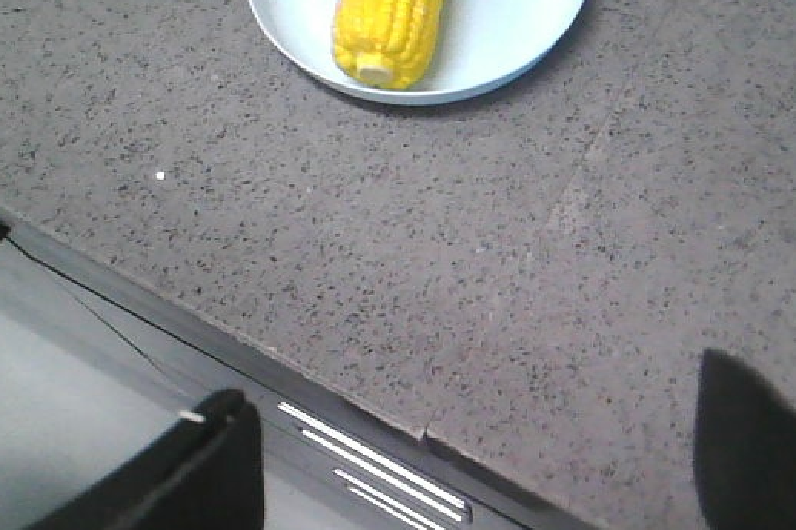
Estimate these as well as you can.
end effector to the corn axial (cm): 27
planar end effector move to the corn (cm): 4 to the left and 4 up
